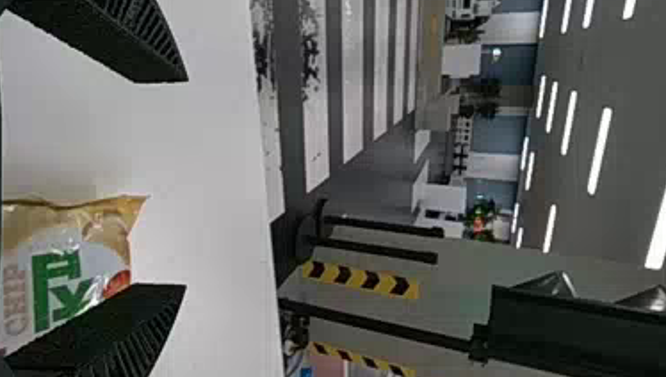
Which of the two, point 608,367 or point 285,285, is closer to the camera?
point 608,367

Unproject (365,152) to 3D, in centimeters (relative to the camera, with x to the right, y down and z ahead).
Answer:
(32.9, -36.8, 389.0)

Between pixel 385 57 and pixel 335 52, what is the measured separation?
1547mm

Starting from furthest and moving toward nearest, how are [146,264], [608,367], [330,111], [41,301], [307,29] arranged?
1. [330,111]
2. [307,29]
3. [608,367]
4. [146,264]
5. [41,301]

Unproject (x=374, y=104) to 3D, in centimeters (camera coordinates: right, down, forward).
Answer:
(43.3, -88.2, 401.7)

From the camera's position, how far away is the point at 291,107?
2285 mm

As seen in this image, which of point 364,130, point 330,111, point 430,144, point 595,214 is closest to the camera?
point 330,111

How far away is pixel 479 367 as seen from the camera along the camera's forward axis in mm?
2404

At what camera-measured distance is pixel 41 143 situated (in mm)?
293

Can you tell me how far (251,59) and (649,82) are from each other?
5.165 meters

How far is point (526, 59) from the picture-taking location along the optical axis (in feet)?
43.779

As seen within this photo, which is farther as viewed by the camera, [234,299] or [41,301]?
[234,299]

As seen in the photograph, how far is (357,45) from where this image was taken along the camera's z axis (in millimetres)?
3294

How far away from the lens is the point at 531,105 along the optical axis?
532.77 inches

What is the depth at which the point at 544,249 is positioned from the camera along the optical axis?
28.133 feet

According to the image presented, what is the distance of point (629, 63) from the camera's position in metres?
4.793

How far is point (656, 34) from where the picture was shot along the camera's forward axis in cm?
414.9

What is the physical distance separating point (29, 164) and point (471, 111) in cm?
1518.8

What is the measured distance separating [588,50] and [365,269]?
6614 mm

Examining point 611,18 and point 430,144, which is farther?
point 430,144

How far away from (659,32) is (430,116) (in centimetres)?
310.0

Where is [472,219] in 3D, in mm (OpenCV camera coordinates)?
(3818, 850, 10650)

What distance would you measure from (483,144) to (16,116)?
15360 mm
